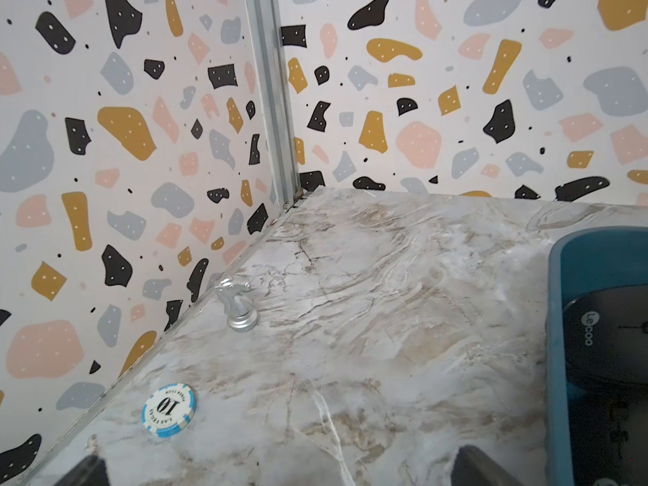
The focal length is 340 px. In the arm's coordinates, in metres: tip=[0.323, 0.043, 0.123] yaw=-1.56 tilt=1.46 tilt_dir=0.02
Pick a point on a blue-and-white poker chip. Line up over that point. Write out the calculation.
Blue-and-white poker chip: at (169, 407)
Where the gripper would land: below the picture
Error right in the picture ≈ -0.095 m
Error up in the picture ≈ 0.115 m
Picture right, in the arm's axes = (cos(yaw), sin(yaw)) = (cos(-1.56), sin(-1.56)) = (0.011, -1.000)
Picture up, in the arm's axes = (-sin(yaw), cos(yaw)) = (1.000, 0.011)
Move = error right × picture right + error up × picture up = -0.095 × (0.011, -1.000) + 0.115 × (1.000, 0.011) = (0.114, 0.096) m
New position = tip + move = (0.323, 0.043) + (0.114, 0.096) = (0.437, 0.139) m
Distance to move = √(0.114² + 0.096²) = 0.149 m
Lined up before the move (within 0.02 m)? 0.149 ≥ 0.02, so no
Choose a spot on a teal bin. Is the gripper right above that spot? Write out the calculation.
Teal bin: at (601, 258)
Where the gripper would land: below the picture
Error right in the picture ≈ 0.224 m
Error up in the picture ≈ 0.154 m
Picture right, in the arm's axes = (cos(yaw), sin(yaw)) = (cos(-1.56), sin(-1.56)) = (0.011, -1.000)
Picture up, in the arm's axes = (-sin(yaw), cos(yaw)) = (1.000, 0.011)
Move = error right × picture right + error up × picture up = 0.224 × (0.011, -1.000) + 0.154 × (1.000, 0.011) = (0.156, -0.222) m
New position = tip + move = (0.323, 0.043) + (0.156, -0.222) = (0.479, -0.179) m
Distance to move = √(0.156² + (-0.222)²) = 0.271 m
Lined up (within 0.02 m)? 0.271 ≥ 0.02, so no
